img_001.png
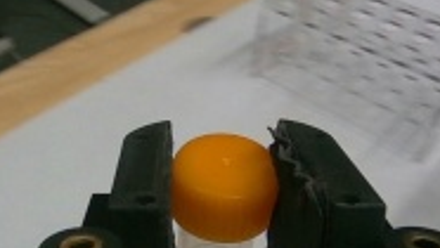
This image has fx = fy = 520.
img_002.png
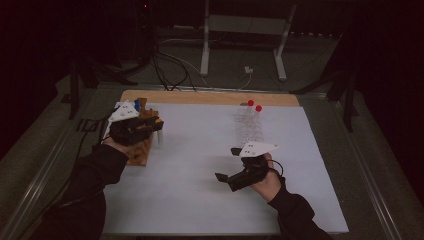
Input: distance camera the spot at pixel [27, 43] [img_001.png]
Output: About 61.8 inches
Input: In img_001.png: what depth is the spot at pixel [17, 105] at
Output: About 17.1 inches
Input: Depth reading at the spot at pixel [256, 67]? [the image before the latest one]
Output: About 17.6 inches
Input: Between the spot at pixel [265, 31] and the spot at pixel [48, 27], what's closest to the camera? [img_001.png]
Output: The spot at pixel [265, 31]
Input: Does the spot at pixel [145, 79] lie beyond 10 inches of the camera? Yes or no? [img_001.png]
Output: Yes
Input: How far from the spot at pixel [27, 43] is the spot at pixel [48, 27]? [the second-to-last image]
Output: About 4.3 inches
